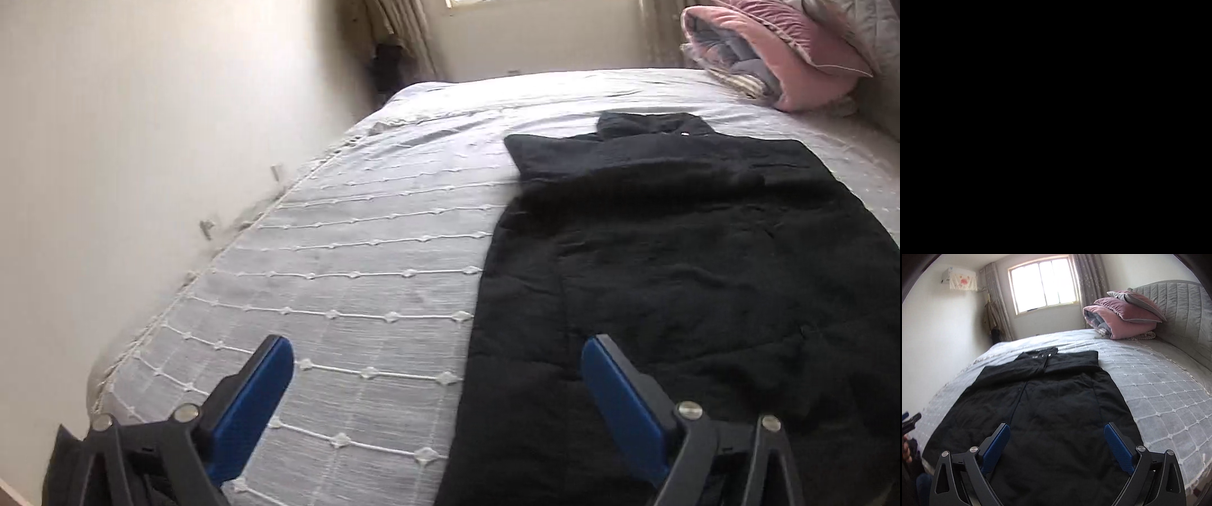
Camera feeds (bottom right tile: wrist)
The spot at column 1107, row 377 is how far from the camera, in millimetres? It's 350 millimetres away.
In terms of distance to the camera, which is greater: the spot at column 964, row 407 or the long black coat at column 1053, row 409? The spot at column 964, row 407 sits farther back.
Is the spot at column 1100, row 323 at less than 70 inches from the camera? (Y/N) Y
